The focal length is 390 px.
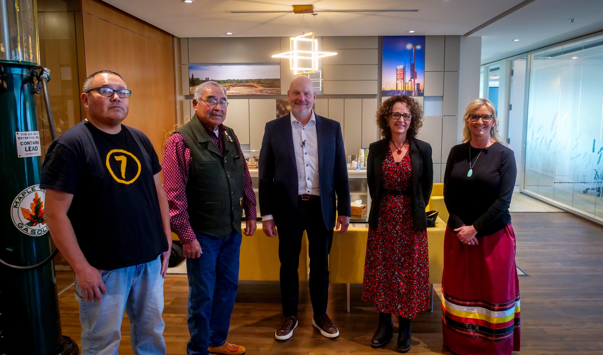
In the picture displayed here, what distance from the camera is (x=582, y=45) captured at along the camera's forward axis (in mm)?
6430

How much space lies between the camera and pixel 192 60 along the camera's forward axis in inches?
281

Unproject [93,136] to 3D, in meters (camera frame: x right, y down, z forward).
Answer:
(-0.89, -0.18, 1.69)

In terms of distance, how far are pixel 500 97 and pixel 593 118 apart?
9.86 feet

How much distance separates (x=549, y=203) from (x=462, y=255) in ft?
20.1

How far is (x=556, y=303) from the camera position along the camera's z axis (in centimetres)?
340

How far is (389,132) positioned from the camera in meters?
2.69

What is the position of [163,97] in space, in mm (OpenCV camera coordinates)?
(-2303, -1334, 6570)

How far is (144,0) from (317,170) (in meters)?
3.52

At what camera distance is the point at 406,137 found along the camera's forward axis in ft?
8.66

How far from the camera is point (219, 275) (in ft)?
7.97

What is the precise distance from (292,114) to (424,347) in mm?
1826

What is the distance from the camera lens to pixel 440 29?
6449 mm

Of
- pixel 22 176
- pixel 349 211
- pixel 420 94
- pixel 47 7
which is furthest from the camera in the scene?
pixel 420 94

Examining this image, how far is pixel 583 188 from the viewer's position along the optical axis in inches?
254

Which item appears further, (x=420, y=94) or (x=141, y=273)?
(x=420, y=94)

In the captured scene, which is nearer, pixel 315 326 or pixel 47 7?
pixel 315 326

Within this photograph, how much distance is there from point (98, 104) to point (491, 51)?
8.53 metres

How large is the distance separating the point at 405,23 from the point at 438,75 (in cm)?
146

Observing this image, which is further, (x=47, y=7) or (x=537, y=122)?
(x=537, y=122)

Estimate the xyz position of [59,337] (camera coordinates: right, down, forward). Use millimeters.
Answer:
(-1535, 1011, 2494)

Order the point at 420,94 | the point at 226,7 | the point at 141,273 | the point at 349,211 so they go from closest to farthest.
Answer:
the point at 141,273, the point at 349,211, the point at 226,7, the point at 420,94

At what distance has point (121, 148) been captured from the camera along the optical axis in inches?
69.2
